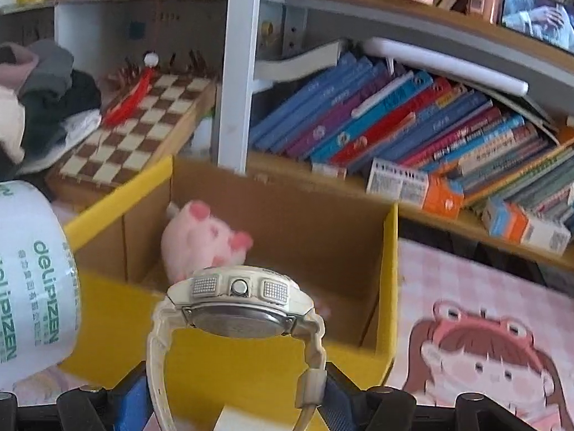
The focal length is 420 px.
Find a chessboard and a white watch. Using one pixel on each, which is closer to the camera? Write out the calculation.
Chessboard: pixel (110, 158), depth: about 54.9 cm
White watch: pixel (237, 301), depth: about 12.5 cm
Depths: 12.5 < 54.9
Closer: white watch
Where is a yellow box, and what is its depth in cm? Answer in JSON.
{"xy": [336, 244], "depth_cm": 41.0}
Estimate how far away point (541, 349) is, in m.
0.39
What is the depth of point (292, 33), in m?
0.72
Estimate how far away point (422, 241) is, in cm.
65.1
